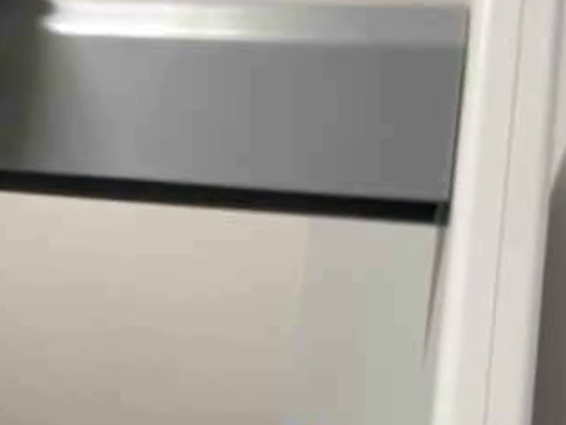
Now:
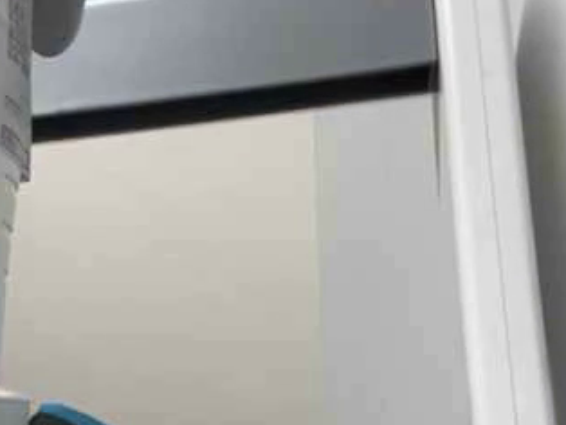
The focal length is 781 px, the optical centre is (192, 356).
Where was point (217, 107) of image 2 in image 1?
[179, 193]
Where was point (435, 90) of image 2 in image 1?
[442, 226]
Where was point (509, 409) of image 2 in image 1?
out of view
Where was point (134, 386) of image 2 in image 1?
[104, 367]
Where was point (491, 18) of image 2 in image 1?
[530, 163]
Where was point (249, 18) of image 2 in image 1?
[235, 93]
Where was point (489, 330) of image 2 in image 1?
out of view
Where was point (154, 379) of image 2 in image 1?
[126, 363]
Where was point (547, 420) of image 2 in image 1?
out of view
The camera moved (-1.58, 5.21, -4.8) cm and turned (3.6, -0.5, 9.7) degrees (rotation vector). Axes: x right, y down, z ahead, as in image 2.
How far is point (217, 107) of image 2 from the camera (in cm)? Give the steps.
Match in image 1: (179, 193)
Lens distortion: small
With the camera's turn undone = (179, 193) rotated by (-3.6, 0.5, -9.7) degrees = (163, 247)
Shift in y = 247 - 107 = 140 px
Pixels from centre = 247 - 356 = -109 px
Depth = (focal length · move down - pixels from centre · move ahead) / shift = (781 · 5.21 - (-109) · (-4.8)) / 140 = (4069.01 - 523.2) / 140 = 3545.81 / 140 = 25.3 cm
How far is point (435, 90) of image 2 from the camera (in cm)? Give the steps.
Match in image 1: (442, 226)
Lens distortion: small
With the camera's turn undone = (442, 226) rotated by (-3.6, 0.5, -9.7) degrees = (426, 235)
Shift in y = 235 - 90 = 145 px
Pixels from centre = 235 - 356 = -121 px
Depth = (focal length · move down - pixels from centre · move ahead) / shift = (781 · 5.21 - (-121) · (-4.8)) / 145 = (4069.01 - 580.8) / 145 = 3488.21 / 145 = 24.1 cm
